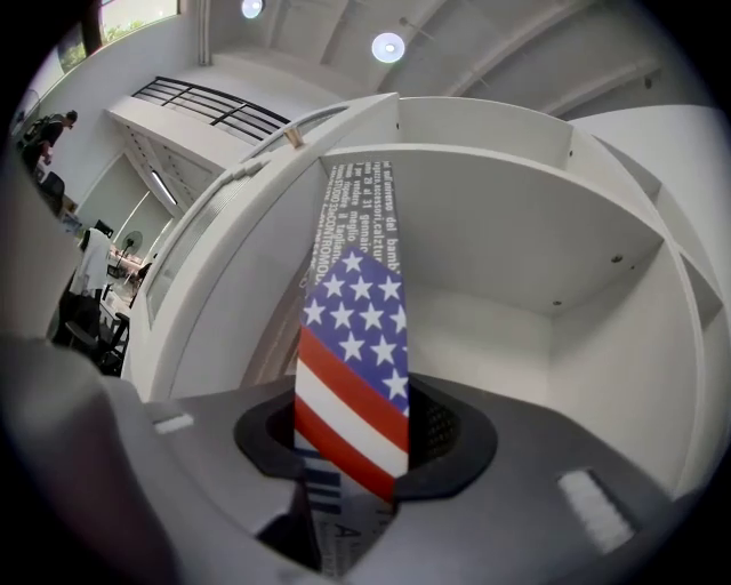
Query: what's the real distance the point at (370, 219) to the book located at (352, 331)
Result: It's about 5.3 centimetres.
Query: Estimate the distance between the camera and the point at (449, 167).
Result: 12.8 centimetres.
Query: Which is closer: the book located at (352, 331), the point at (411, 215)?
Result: I'd say the book located at (352, 331).
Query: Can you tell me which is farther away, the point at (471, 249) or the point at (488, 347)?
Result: I'd go with the point at (488, 347).
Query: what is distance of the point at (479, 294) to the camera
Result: It's about 28.3 centimetres away.
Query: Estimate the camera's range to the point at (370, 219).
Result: The camera is 8.0 centimetres from the point at (370, 219).
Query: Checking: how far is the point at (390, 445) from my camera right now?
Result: 4.8 centimetres or so.
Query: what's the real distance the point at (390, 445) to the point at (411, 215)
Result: Somewhere around 21.5 centimetres.
